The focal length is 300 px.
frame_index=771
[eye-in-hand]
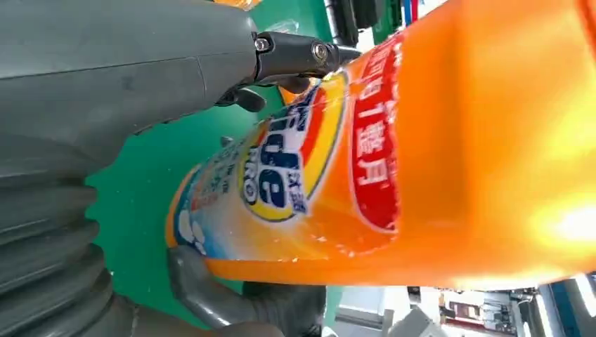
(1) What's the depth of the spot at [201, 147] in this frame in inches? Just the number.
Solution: 15
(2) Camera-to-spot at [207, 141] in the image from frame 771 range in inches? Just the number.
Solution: 16
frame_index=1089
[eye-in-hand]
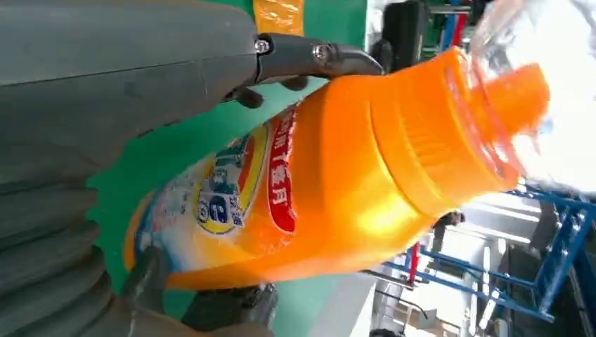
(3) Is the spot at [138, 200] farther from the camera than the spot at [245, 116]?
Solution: No
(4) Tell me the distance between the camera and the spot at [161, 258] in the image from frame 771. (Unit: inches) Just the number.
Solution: 13
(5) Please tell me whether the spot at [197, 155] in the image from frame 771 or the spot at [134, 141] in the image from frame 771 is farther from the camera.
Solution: spot at [197, 155] in the image from frame 771
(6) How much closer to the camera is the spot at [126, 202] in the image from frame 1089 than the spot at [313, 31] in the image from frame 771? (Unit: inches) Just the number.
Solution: 19
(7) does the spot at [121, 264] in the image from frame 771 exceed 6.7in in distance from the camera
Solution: Yes
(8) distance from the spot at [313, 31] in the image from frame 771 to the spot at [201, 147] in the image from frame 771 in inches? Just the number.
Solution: 21
